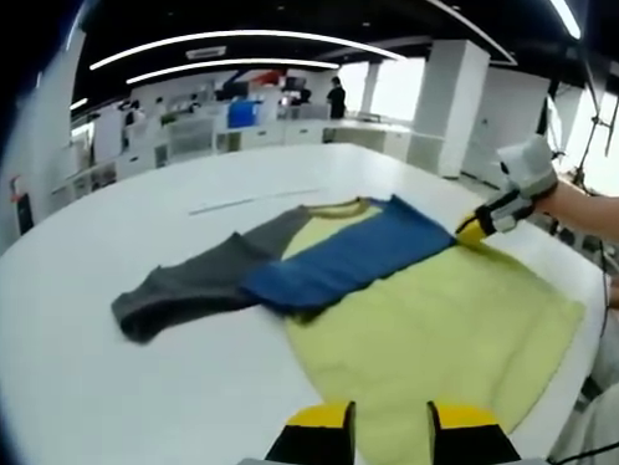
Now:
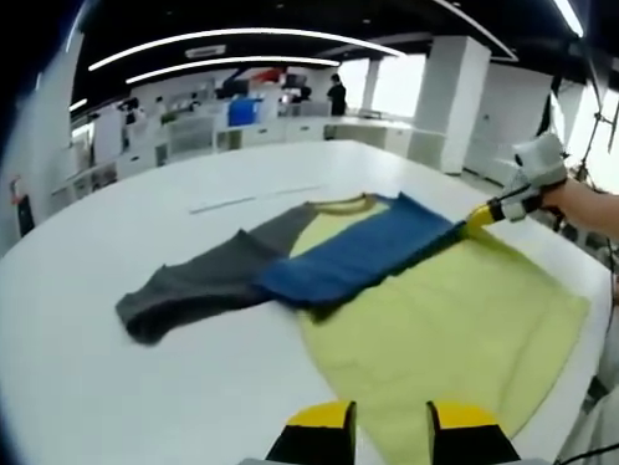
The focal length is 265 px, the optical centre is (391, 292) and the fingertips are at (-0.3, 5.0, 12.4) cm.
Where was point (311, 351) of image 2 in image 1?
[298, 354]
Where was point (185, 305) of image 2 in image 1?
[178, 306]
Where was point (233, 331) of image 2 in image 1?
[223, 333]
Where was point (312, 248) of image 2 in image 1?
[304, 250]
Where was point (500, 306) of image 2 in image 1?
[491, 310]
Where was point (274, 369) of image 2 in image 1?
[261, 371]
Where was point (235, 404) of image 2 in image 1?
[224, 405]
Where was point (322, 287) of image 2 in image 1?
[310, 291]
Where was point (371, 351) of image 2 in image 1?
[358, 353]
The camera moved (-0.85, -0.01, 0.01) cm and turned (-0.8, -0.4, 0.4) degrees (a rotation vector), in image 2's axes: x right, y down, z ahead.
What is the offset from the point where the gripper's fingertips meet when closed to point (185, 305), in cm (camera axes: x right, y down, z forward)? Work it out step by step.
Match in image 1: (178, 306)
Lens distortion: too large to triangulate
Depth by eye ≈ 20.3 cm
Right of the camera ≈ -20.3 cm
Down from the camera ≈ 1.3 cm
Offset = (right, down, depth) − fingertips = (-20.3, 1.3, 20.3) − (-0.3, 5.0, 12.4) = (-20.0, -3.7, 7.9) cm
Is that point where the fingertips would close? no
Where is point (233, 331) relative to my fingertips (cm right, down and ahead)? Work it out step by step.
Match in image 1: (223, 333)
Lens distortion: too large to triangulate
Depth by eye ≈ 20.5 cm
Right of the camera ≈ -14.2 cm
Down from the camera ≈ 3.5 cm
Offset = (right, down, depth) − fingertips = (-14.2, 3.5, 20.5) − (-0.3, 5.0, 12.4) = (-13.9, -1.5, 8.1) cm
Is that point where the fingertips would close? no
